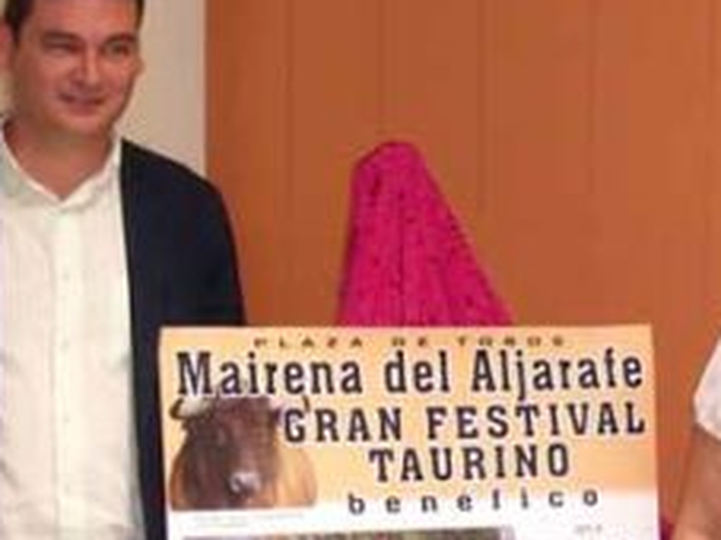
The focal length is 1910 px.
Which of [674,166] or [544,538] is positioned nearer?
[544,538]

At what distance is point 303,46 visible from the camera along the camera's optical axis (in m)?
3.36

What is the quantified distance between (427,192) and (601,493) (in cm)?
61

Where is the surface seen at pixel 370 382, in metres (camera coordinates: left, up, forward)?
(-0.01, -0.14, 2.29)

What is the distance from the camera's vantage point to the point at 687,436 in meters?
3.07

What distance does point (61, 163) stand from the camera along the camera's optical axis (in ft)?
7.44

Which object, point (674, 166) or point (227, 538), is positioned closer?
point (227, 538)

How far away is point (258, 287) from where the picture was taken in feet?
11.3

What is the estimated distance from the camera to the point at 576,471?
234 centimetres

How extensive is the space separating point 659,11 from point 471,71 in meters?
0.34

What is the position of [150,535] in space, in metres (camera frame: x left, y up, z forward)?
(0.25, -0.31, 2.22)

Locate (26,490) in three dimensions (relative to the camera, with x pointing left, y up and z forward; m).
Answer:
(0.38, -0.25, 2.19)

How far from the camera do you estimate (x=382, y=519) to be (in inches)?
89.3

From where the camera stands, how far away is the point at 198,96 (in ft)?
11.4

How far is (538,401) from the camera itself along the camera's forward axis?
234cm

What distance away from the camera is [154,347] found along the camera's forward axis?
2.25 meters

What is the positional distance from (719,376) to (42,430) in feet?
2.59

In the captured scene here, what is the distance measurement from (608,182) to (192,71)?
2.72 ft

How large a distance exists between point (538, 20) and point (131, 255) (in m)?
1.10

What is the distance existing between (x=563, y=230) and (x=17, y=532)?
1.23m

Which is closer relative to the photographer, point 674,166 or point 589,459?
point 589,459
